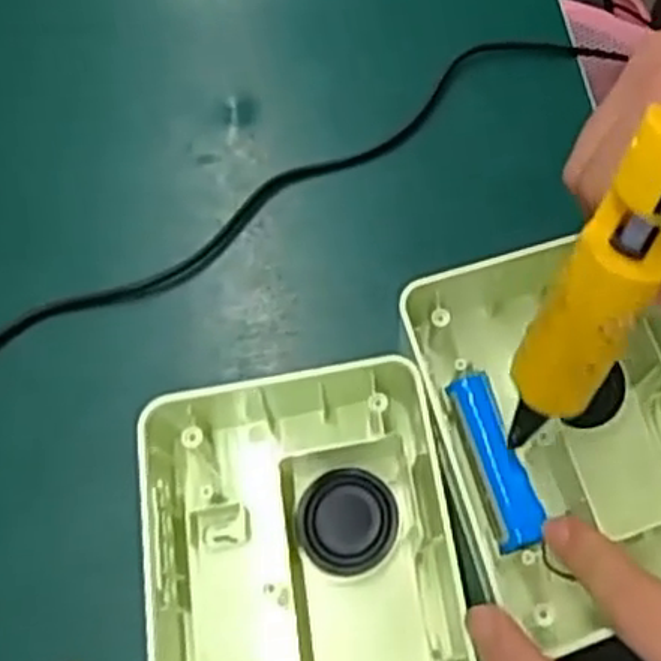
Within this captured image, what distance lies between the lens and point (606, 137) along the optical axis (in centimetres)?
31.4

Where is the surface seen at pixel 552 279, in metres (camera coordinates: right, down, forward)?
(0.101, -0.024, 0.405)

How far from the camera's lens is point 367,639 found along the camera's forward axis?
384 mm

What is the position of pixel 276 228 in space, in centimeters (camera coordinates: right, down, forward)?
(-2.4, -5.0, 42.7)

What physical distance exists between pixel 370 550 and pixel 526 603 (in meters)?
0.063

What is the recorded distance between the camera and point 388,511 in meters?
0.377

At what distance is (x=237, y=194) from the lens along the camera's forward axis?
0.435 metres

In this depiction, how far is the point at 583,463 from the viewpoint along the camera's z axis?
14.96 inches

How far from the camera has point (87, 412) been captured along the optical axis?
405 mm

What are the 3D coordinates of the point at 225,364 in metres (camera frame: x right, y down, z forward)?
(-0.043, 0.011, 0.408)

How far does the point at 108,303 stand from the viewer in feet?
1.374

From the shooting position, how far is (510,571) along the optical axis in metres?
0.374

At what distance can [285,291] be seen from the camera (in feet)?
1.368
